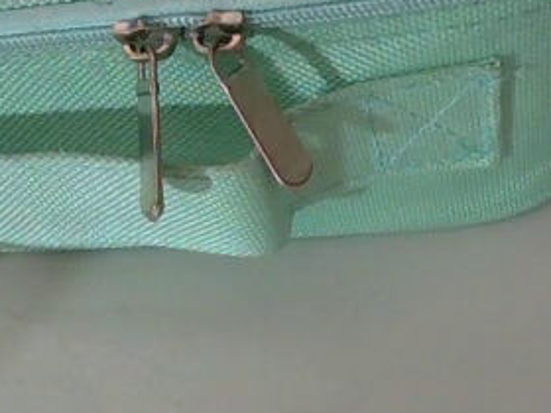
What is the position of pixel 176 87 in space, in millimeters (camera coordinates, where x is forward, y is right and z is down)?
(174, -21, -26)

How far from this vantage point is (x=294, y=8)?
0.516ft

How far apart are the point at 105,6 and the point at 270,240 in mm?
63

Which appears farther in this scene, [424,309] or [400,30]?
[424,309]

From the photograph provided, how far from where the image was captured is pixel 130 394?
8.02 inches

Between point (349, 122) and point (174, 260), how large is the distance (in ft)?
0.25

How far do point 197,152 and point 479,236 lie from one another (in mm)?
78

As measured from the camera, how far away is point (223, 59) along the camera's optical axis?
16.2cm

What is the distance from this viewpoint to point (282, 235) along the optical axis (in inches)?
7.35

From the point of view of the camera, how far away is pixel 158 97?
162 mm

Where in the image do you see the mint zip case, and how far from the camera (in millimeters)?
(199, 14), 159 millimeters

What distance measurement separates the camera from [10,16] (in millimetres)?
169

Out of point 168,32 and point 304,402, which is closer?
point 168,32

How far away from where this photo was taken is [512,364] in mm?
180

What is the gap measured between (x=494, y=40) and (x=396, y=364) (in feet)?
0.27

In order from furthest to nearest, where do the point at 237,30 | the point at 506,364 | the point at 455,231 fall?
the point at 455,231
the point at 506,364
the point at 237,30

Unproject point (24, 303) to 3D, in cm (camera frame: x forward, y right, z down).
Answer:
(23.2, -7.1, 2.8)

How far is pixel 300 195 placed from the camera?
0.629 ft
